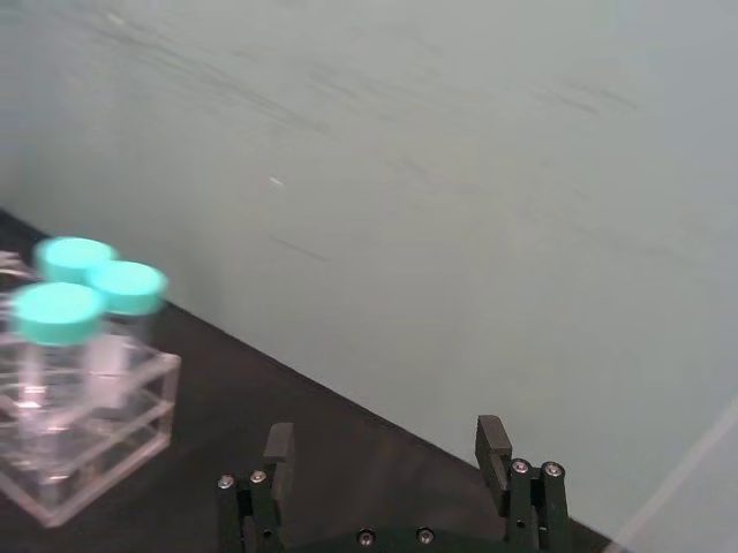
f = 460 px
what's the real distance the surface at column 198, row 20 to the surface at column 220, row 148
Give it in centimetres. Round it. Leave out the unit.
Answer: 13
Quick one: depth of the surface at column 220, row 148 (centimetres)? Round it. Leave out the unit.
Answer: 52
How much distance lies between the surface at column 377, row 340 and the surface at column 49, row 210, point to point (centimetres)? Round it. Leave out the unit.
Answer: 61
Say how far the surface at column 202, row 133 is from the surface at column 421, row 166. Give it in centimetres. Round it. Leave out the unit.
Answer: 27
